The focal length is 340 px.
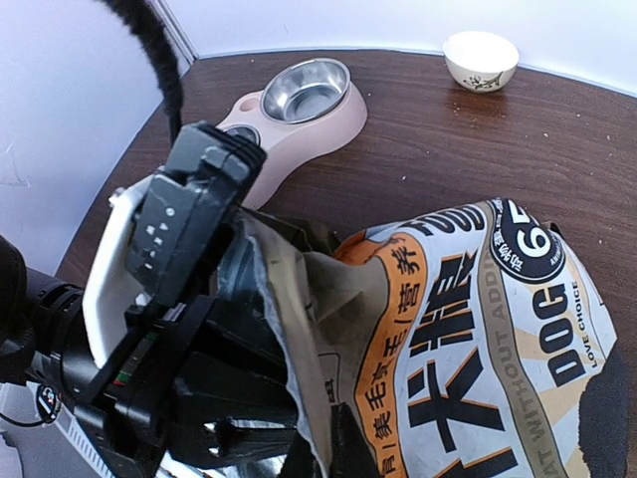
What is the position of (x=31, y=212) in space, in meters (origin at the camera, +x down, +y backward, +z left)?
(-0.048, -0.493, 0.577)

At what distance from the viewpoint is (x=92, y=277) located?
0.291 feet

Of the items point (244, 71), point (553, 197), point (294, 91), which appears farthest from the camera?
point (244, 71)

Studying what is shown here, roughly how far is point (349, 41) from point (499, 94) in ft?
1.03

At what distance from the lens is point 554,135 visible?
0.39m

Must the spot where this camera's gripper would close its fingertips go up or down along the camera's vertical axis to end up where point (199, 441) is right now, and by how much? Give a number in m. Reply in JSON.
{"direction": "down", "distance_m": 0.028}

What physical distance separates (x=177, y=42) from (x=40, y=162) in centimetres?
45.4

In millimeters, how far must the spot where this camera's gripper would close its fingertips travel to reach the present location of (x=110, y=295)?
80

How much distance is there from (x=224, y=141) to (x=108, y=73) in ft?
2.44

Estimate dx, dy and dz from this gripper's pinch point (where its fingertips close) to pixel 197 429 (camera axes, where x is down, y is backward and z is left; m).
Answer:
(0.019, -0.016, 0.049)

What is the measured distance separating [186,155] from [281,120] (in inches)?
15.29

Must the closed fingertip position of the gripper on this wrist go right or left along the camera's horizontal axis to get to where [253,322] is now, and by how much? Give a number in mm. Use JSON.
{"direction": "left", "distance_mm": 32}

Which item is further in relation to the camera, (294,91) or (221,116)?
(221,116)

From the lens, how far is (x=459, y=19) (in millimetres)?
465

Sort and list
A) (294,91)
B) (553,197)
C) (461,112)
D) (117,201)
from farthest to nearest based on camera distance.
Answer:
(294,91)
(461,112)
(553,197)
(117,201)

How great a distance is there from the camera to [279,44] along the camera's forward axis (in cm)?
66.1

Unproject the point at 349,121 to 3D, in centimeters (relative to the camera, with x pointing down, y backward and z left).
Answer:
(-16.2, -45.9, -3.8)

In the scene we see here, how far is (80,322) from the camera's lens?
0.390 feet

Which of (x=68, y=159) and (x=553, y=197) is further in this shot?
(x=68, y=159)

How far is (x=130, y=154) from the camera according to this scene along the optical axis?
624mm

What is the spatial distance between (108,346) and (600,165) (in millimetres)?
541

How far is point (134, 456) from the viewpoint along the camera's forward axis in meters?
0.09

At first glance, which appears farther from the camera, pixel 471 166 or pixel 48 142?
pixel 48 142

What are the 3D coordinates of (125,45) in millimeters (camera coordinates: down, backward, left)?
(-437, -596, 451)

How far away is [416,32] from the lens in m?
0.52

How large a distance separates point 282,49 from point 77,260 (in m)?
0.60

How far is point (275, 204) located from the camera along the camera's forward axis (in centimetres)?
45.3
